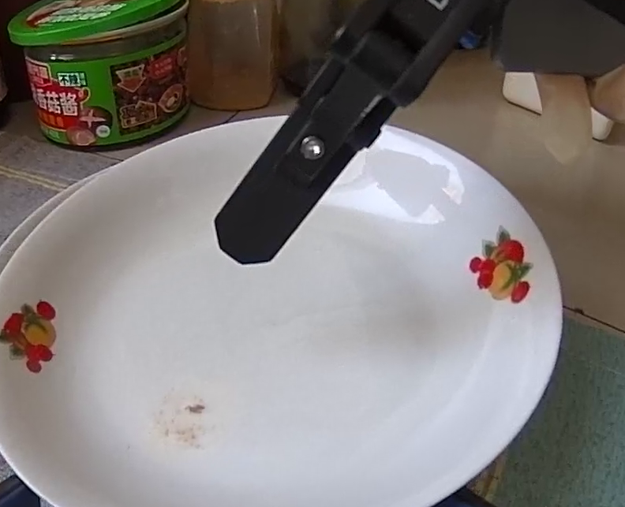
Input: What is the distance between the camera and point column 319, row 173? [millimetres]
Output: 137 mm
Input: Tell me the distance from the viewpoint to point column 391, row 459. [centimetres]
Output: 15.2 cm
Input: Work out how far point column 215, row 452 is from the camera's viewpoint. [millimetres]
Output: 155 mm
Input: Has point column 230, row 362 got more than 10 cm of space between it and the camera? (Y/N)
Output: Y
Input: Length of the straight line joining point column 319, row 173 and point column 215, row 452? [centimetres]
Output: 8.0 cm
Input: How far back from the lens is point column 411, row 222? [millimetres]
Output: 212 mm
